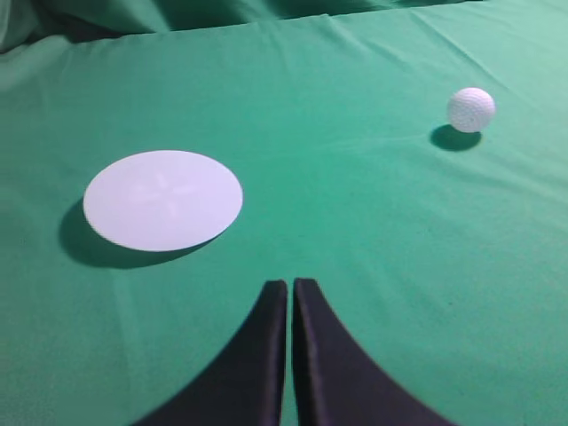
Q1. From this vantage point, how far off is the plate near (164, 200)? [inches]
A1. 13.3 in.

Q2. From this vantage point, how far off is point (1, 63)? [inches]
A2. 21.1 in.

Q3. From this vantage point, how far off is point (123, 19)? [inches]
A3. 24.9 in.

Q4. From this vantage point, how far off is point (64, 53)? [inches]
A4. 23.1 in.

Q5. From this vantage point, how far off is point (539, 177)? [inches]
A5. 13.9 in.

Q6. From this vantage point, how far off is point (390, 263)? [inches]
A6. 11.4 in.

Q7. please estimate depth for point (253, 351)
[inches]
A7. 3.2 in.

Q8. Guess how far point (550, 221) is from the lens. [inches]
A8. 12.4 in.

